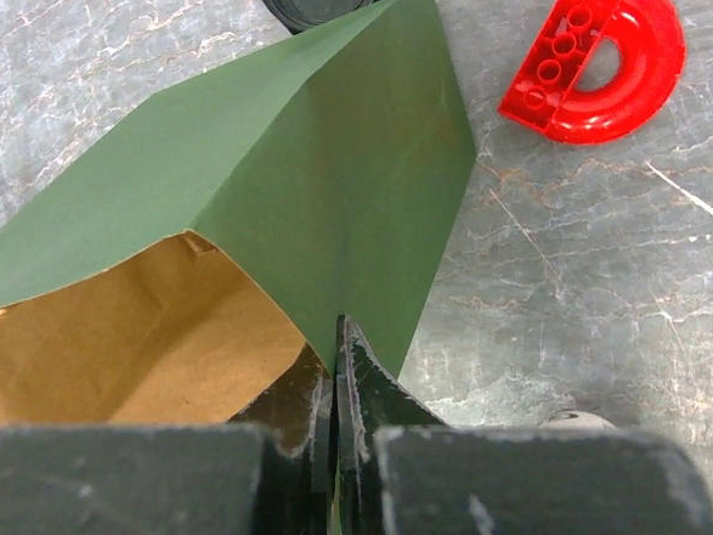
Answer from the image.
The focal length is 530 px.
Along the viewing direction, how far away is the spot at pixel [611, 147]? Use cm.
31.3 centimetres
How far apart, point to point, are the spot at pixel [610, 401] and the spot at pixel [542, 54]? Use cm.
21.0 centimetres
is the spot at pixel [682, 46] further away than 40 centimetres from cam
no
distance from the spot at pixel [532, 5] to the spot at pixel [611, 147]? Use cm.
10.2 centimetres
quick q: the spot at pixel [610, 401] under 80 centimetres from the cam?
yes
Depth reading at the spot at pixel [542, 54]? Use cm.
31.0 centimetres
